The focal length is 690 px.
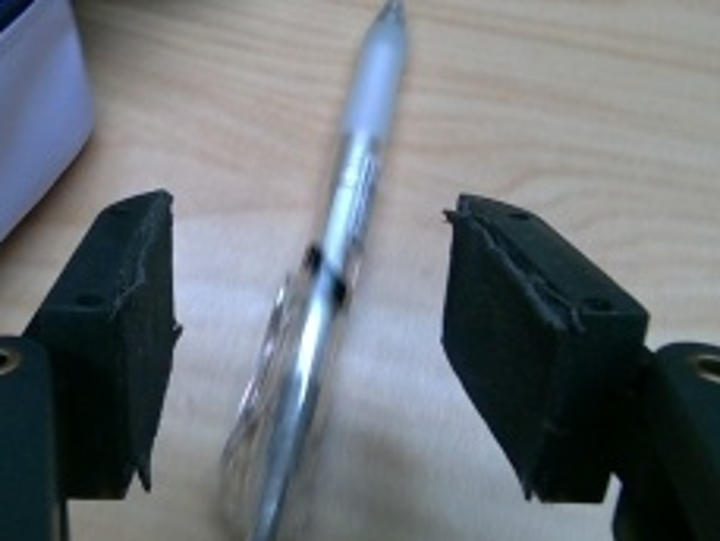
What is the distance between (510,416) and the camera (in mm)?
88

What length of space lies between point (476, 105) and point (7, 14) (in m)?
0.111

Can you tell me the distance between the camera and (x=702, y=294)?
15.6 centimetres

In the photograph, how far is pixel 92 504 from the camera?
0.119 metres

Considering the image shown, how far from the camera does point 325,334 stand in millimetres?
132

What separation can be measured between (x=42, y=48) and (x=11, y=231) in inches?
1.63

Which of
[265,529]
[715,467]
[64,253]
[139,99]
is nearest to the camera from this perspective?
[715,467]

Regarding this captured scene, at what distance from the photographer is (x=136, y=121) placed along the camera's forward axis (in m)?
0.162

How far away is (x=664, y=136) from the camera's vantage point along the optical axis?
0.580 feet

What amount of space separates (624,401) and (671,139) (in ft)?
0.386

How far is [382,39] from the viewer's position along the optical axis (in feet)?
0.565

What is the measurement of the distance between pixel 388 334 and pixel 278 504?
0.042 metres

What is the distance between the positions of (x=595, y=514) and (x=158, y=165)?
114 mm

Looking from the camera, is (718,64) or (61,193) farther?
(718,64)

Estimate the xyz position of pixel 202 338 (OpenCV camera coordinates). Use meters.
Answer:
(-0.032, 0.014, 0.137)

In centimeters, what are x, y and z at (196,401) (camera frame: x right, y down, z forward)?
(-3.2, 2.5, 13.1)

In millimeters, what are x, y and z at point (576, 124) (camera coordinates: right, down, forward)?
(52, -36, 176)

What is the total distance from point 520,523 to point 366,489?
0.027 m

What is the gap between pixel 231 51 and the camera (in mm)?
177

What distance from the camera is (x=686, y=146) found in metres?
0.176

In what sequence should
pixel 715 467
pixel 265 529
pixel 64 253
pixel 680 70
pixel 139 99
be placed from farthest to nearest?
pixel 680 70, pixel 139 99, pixel 64 253, pixel 265 529, pixel 715 467

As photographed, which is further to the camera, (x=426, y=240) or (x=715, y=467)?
(x=426, y=240)

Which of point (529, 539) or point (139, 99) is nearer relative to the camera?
point (529, 539)
